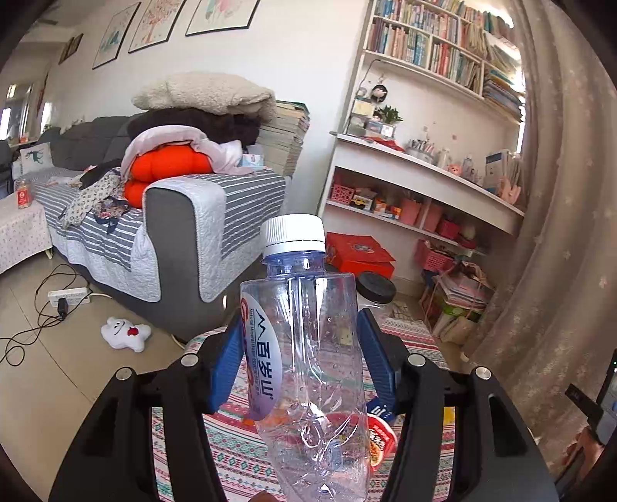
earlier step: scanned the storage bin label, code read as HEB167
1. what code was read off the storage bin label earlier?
the storage bin label code was HEB167.
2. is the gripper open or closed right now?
partly open, jaws around something
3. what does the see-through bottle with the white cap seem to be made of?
clear plastic
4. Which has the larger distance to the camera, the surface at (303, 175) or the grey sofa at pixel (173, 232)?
The surface at (303, 175).
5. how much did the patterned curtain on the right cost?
i can't tell what the curtain cost from a photo.
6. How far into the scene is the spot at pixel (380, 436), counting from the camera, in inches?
9.9 inches.
